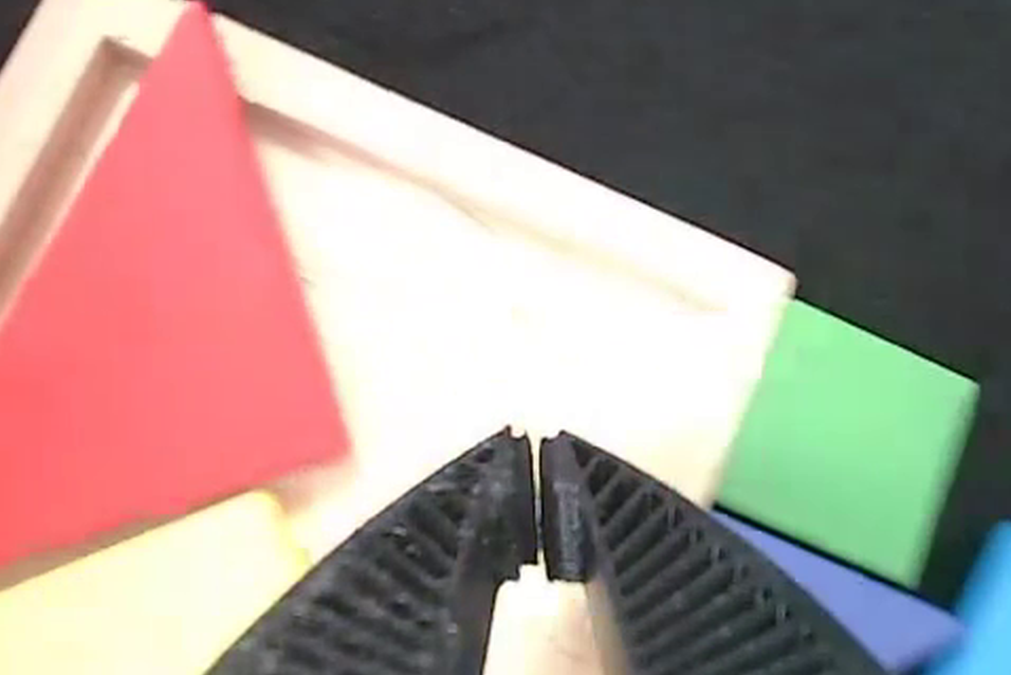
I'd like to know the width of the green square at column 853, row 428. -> Close to 3.5 centimetres.
